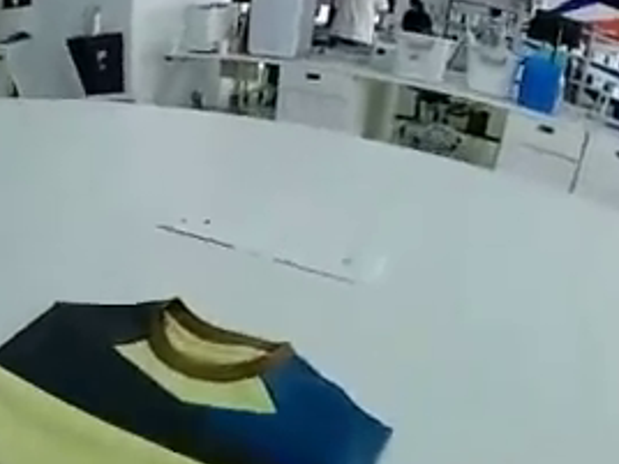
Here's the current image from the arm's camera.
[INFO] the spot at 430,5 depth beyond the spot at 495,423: 573cm.
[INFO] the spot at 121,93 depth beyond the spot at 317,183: 181cm.
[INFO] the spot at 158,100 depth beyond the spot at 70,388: 252cm.
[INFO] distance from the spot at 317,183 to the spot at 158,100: 237cm.
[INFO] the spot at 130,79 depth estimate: 264cm.
